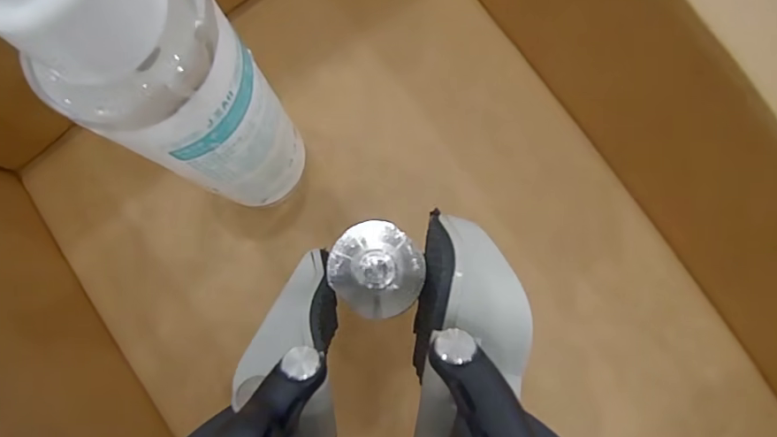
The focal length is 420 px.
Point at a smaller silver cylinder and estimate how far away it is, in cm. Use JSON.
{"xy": [377, 270], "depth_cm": 10.9}
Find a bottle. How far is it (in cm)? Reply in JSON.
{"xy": [126, 43], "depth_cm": 7.1}
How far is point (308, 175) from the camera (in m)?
0.169
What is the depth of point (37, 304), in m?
0.144
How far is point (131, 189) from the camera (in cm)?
17.2
